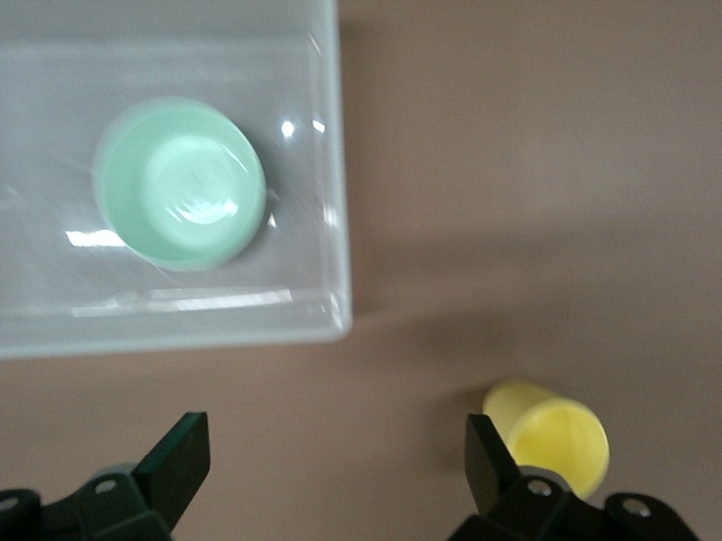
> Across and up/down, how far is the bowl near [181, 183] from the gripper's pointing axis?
left 14.2 cm; up 12.1 cm
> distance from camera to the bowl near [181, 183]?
36.1 cm
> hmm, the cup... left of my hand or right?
right
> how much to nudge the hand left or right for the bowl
left 14.2 cm
